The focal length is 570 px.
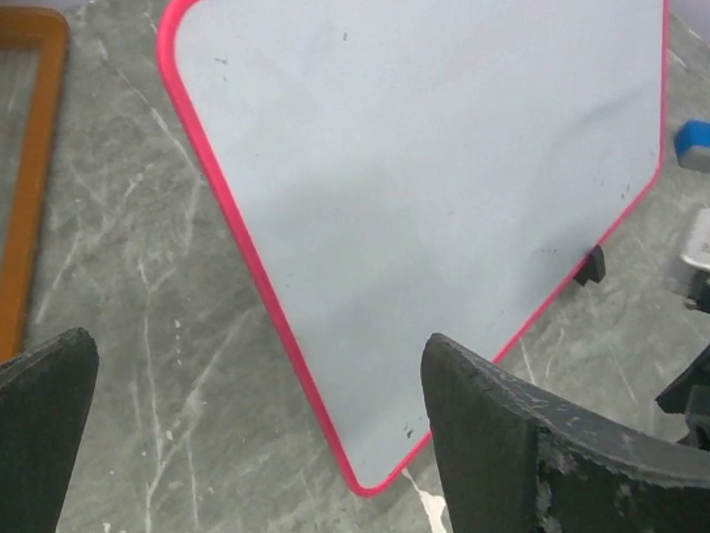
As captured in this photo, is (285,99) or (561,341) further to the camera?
(561,341)

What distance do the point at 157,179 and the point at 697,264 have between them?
0.38m

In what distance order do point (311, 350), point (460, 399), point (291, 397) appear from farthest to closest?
point (291, 397)
point (311, 350)
point (460, 399)

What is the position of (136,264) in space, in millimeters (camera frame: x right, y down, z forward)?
(-172, -2, 424)

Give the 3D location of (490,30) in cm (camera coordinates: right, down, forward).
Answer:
(7.3, -12.9, 32.1)

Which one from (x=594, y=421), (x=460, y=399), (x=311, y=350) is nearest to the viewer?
(x=594, y=421)

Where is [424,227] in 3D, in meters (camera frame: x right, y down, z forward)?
(0.037, -0.021, 0.315)

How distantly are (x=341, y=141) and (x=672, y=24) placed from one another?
662mm

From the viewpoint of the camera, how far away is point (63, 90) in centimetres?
49.6

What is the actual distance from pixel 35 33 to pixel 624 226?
57.9 centimetres

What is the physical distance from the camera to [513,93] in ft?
1.16

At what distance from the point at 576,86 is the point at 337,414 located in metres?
0.28

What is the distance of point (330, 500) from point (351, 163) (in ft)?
0.75

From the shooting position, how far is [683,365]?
1.593 ft

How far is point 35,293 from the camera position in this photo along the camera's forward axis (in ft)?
1.29

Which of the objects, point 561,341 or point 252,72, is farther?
point 561,341

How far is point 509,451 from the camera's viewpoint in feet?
0.31

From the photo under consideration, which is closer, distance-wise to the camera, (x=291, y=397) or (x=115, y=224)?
(x=291, y=397)

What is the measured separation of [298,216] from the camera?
0.25 meters

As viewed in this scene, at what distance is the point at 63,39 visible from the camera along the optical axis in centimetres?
50.1

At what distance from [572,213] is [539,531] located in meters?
0.40

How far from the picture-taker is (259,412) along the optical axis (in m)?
0.39

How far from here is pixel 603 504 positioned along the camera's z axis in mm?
69
